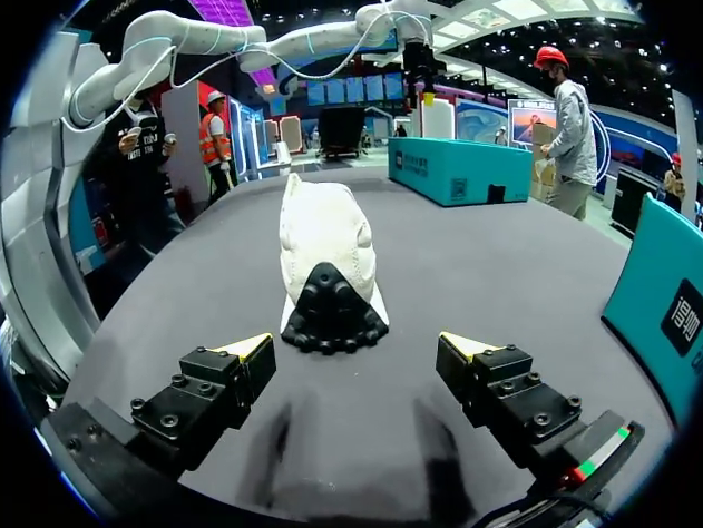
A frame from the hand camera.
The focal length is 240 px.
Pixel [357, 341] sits 7.0 in from the camera.
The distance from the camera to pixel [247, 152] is 213.3 in.
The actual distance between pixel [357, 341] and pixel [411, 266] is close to 5.3 in.
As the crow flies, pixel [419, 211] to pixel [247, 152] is 253.9 in.
